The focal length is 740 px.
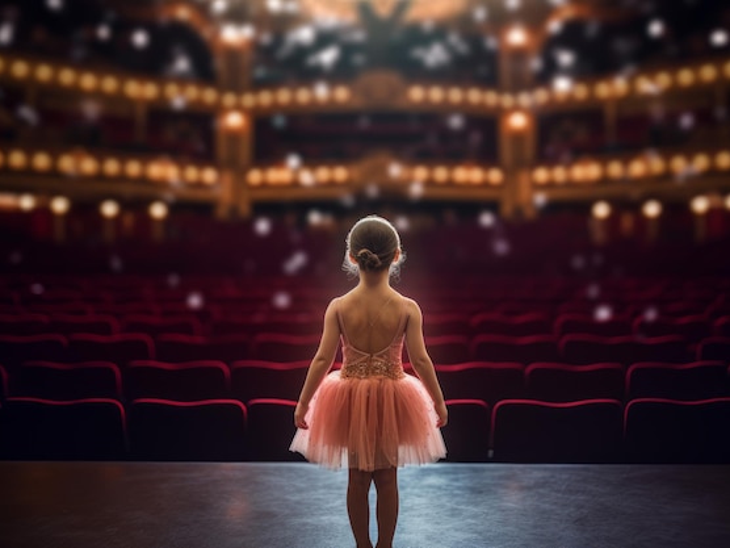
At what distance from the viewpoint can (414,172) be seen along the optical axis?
59.0 feet

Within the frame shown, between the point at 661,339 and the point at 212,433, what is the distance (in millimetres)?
3143

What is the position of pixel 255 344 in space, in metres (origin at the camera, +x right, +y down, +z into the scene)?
(-0.75, 0.48, 5.05)

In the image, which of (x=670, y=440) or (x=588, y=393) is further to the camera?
(x=588, y=393)

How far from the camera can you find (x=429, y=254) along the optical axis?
14127 mm

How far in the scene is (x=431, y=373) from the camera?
227cm

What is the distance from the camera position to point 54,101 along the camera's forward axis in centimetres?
1757

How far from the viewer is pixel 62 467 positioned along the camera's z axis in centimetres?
303

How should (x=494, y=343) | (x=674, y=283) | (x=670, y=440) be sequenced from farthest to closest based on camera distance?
(x=674, y=283) > (x=494, y=343) > (x=670, y=440)

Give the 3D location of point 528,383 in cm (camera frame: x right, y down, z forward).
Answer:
(90, 60, 407)

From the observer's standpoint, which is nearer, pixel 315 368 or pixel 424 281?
pixel 315 368

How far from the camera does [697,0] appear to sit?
18.2 meters

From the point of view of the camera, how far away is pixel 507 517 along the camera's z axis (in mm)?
2503

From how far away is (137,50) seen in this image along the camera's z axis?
18961mm

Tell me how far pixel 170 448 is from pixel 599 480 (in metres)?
1.89

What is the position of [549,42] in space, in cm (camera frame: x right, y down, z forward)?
(490, -614, 1956)

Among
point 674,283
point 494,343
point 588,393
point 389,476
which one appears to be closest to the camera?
point 389,476

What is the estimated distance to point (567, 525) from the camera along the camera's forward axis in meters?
2.42

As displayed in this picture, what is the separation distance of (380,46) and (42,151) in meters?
8.26

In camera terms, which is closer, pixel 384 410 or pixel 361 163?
pixel 384 410

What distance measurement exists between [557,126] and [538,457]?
56.6ft

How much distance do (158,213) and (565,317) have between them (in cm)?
1294

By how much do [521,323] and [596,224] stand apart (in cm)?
1263
